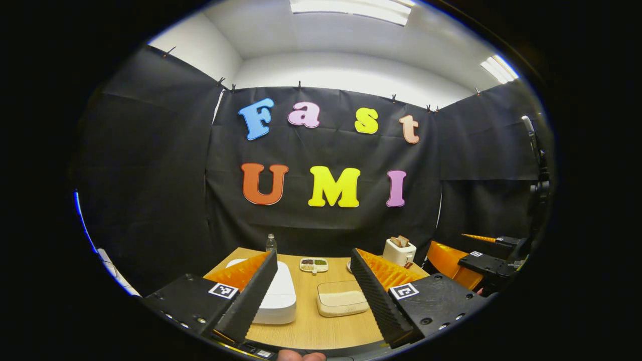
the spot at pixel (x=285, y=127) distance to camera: 1038 millimetres
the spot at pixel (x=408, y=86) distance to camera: 1209 millimetres
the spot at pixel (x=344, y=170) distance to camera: 1075 millimetres
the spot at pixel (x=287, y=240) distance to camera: 1003 millimetres
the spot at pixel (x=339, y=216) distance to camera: 1048 millimetres
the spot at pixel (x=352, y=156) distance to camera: 1072 millimetres
